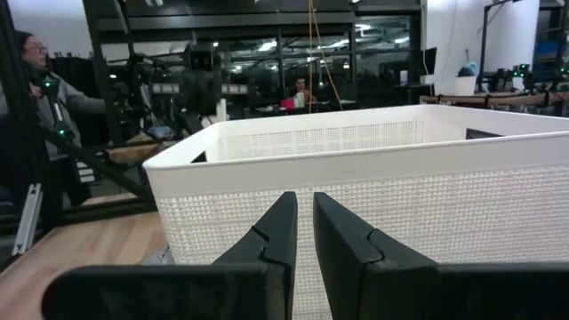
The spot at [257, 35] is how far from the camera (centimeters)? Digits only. 420.8
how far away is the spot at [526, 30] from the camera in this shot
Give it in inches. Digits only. 137.9
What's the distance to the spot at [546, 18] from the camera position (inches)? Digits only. 140.1
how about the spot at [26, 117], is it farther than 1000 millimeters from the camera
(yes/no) no
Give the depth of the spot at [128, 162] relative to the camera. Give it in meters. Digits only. 1.591
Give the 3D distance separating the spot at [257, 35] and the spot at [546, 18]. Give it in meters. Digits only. 3.696
